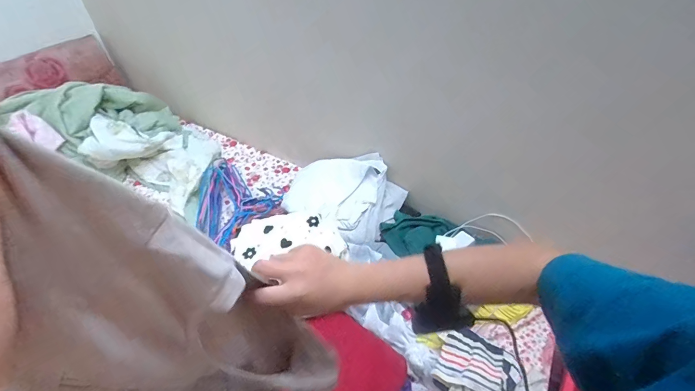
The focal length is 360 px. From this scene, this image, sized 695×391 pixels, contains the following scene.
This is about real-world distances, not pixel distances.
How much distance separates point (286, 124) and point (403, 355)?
84.5cm

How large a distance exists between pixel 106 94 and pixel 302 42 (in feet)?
2.560

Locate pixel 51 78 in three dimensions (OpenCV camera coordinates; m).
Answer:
(-1.153, -0.454, 1.406)

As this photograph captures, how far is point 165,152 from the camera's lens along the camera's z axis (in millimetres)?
1308

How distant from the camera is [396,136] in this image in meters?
0.965

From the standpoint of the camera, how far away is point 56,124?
1214mm

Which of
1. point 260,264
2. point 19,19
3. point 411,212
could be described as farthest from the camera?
point 19,19

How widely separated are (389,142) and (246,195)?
0.486 metres

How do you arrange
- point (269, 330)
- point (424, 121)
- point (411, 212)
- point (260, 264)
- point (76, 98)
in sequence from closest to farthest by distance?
1. point (260, 264)
2. point (269, 330)
3. point (424, 121)
4. point (411, 212)
5. point (76, 98)

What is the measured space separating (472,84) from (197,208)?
2.874 ft

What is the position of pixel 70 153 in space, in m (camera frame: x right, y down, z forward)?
(-0.907, -0.136, 1.183)

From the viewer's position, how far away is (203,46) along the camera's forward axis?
1289 millimetres

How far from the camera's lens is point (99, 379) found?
20.4cm

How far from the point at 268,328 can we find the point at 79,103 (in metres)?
1.260

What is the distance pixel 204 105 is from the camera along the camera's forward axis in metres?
1.498

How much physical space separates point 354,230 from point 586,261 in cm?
62.8

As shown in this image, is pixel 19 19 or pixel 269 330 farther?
pixel 19 19

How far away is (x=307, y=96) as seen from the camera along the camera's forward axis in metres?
1.144

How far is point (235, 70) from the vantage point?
127.3 centimetres

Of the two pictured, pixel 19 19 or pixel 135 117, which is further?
pixel 19 19

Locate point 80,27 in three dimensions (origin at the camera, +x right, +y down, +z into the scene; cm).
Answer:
(-112.5, -70.7, 152.3)

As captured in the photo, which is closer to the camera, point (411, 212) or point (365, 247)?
point (365, 247)

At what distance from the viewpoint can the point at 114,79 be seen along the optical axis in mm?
1583
